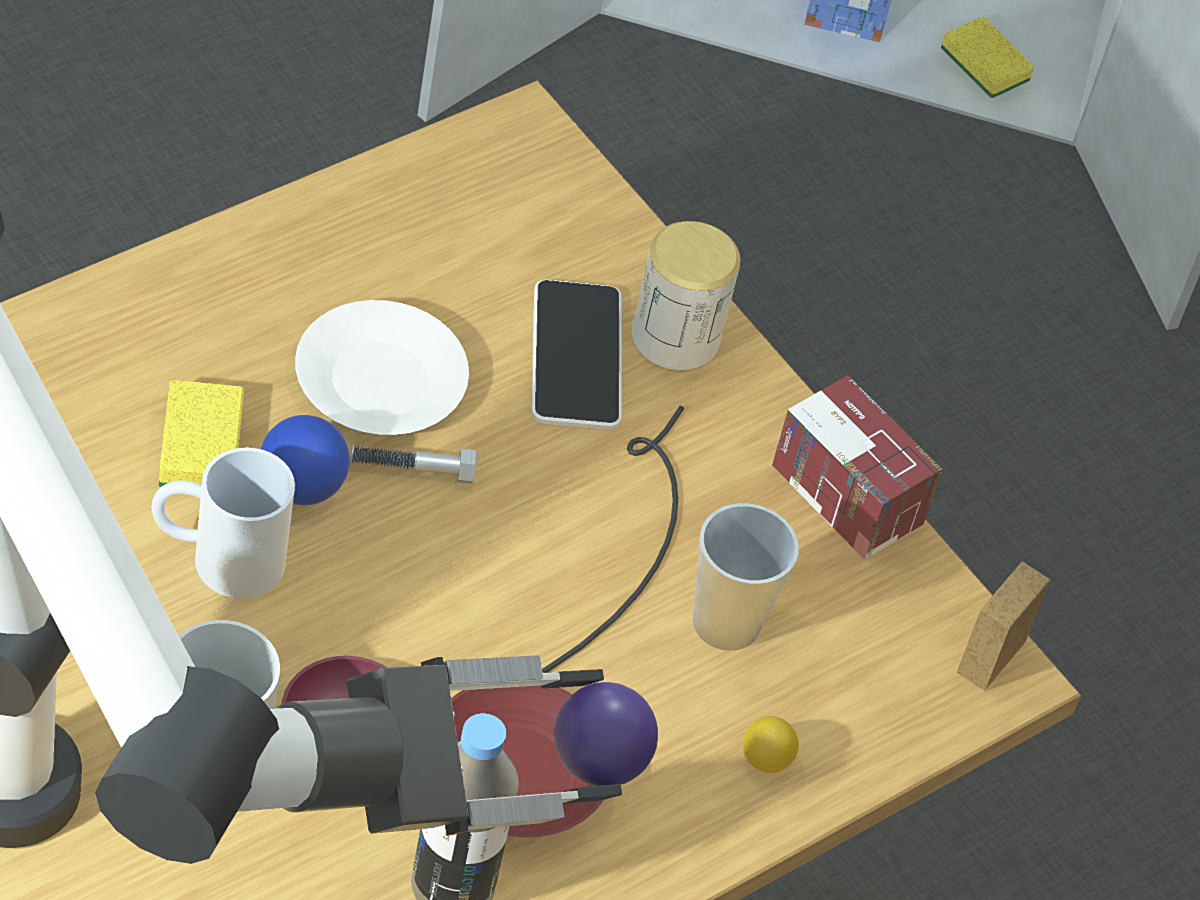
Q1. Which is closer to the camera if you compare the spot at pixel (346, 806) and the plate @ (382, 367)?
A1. the spot at pixel (346, 806)

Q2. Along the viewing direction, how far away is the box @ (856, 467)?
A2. 2.83 metres

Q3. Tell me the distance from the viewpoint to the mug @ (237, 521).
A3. 2.69 metres

